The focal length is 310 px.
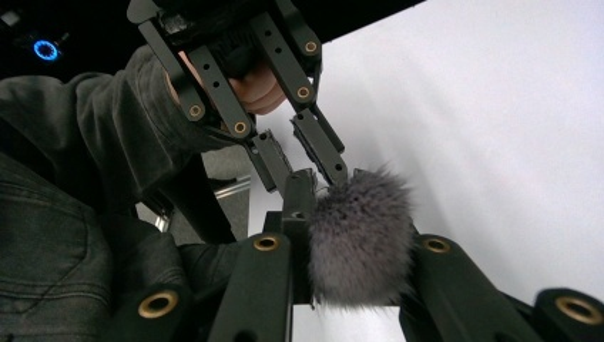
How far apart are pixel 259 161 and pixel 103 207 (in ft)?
0.958

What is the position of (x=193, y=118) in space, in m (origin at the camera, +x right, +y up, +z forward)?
(-0.050, 0.024, 0.142)

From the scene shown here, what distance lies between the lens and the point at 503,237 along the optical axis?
0.629 ft

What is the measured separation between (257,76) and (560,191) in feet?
0.666

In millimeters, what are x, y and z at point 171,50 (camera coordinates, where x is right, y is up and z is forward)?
(-62, 58, 148)

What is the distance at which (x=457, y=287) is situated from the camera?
0.058m

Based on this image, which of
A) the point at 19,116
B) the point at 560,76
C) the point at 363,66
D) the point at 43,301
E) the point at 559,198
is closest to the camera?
the point at 559,198

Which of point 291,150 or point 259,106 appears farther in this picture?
point 291,150

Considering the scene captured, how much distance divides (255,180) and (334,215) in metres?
0.262

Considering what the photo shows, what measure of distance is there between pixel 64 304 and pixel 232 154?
1.330 m

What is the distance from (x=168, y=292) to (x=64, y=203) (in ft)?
0.973

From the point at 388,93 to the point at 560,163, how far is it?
16.9 centimetres

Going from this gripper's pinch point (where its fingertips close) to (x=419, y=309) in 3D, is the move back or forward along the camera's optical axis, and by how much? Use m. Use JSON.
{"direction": "back", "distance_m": 0.048}

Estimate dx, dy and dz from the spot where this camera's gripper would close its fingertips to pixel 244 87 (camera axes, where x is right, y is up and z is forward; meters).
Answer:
(-0.043, 0.056, 0.072)

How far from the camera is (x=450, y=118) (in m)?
0.274

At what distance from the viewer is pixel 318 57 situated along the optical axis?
14.9 centimetres

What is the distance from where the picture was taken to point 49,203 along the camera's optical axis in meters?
0.273

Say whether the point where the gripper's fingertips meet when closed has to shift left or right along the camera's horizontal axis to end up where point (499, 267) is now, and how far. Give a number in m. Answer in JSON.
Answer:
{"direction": "right", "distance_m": 0.108}

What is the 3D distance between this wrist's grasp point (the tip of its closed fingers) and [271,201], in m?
0.189

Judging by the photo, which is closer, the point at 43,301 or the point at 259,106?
the point at 259,106

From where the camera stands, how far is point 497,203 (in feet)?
0.680

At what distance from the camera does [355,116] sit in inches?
13.04

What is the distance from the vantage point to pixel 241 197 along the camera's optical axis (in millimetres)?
1336

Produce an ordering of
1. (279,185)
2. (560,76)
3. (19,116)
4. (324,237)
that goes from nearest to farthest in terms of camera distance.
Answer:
1. (324,237)
2. (279,185)
3. (560,76)
4. (19,116)

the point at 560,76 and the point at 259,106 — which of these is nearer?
the point at 259,106

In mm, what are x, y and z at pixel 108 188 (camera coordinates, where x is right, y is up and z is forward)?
(-209, -20, 335)

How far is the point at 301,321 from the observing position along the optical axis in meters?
0.209
